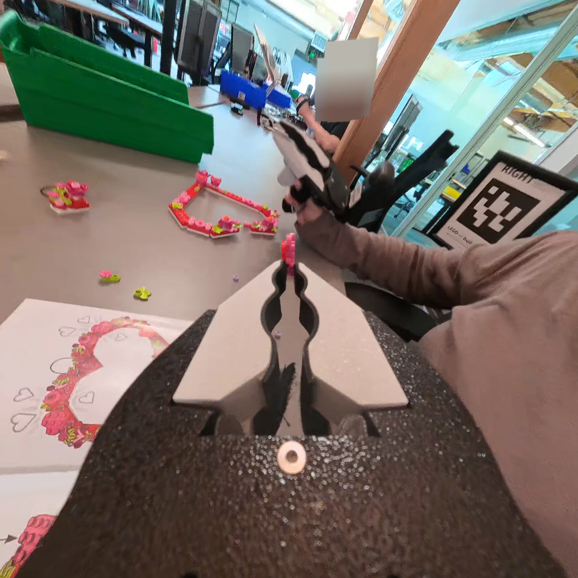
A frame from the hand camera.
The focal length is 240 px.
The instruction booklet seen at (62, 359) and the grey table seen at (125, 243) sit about 6.1 inches from each other.
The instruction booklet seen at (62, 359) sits 7.1 inches from the camera.
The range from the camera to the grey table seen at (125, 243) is 11.4 inches.
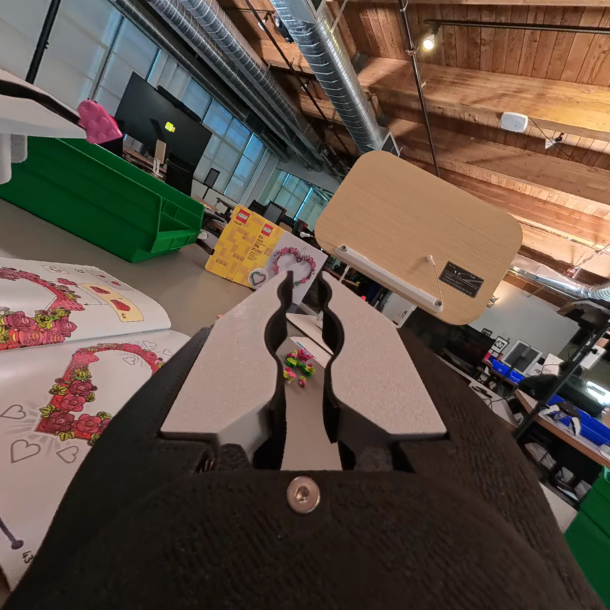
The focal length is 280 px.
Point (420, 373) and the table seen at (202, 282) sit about 17.6 inches from each other.
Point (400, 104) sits 171.4 inches from the camera.
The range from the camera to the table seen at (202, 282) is 18.6 inches.
